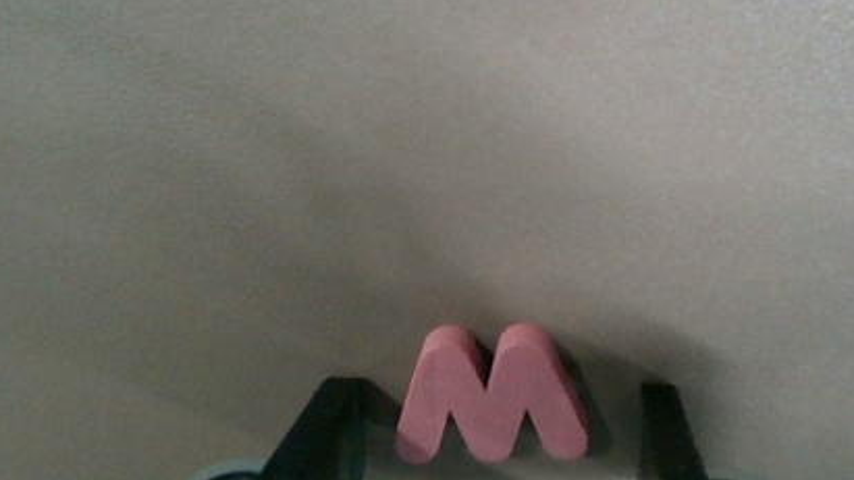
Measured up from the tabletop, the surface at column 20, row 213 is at 0 centimeters.
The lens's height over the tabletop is 14 centimeters.
